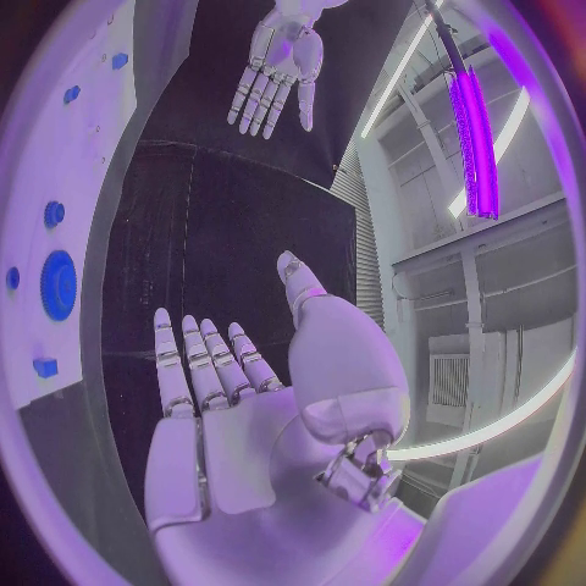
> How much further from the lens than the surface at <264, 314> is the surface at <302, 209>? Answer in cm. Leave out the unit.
14.9
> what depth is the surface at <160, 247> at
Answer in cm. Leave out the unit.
60.9
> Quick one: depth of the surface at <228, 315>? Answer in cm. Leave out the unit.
73.3
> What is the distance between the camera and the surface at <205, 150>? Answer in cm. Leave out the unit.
69.8
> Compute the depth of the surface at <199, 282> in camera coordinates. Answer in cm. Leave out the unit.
69.2
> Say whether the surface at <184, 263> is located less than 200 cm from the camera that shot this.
yes
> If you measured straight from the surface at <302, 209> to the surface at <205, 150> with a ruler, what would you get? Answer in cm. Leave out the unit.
62.0
